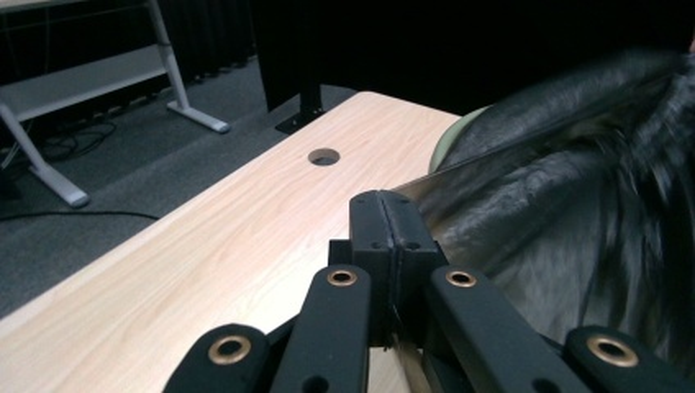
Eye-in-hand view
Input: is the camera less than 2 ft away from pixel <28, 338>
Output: Yep
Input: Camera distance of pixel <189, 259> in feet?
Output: 1.3
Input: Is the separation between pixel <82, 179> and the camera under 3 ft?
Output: Nope
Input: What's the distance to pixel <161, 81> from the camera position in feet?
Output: 7.4
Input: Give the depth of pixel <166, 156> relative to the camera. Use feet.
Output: 5.7
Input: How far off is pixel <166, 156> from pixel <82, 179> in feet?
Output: 1.2
